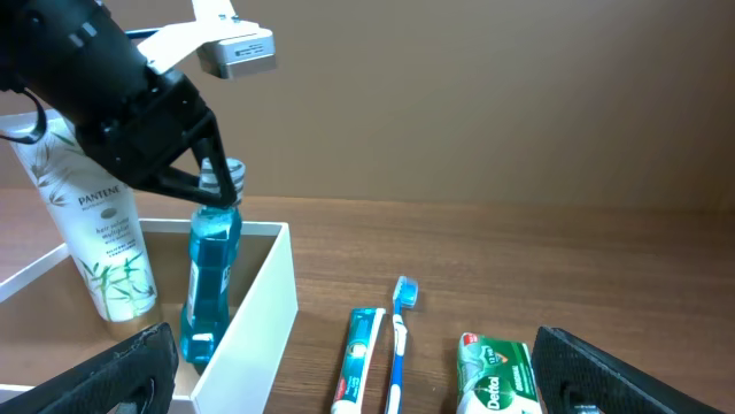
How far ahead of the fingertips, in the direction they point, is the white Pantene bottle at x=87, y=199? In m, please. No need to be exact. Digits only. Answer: 0.19
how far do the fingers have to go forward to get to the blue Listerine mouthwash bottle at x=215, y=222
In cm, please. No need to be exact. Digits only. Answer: 17
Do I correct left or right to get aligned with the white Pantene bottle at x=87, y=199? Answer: left
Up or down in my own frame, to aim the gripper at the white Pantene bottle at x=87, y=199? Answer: down
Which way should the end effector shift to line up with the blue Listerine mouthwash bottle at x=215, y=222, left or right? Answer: left
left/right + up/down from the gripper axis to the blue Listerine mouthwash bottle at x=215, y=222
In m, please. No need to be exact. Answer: left 0.11 and down 0.05
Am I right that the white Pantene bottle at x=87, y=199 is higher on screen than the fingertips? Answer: yes
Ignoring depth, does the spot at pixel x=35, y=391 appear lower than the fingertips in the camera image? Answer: yes
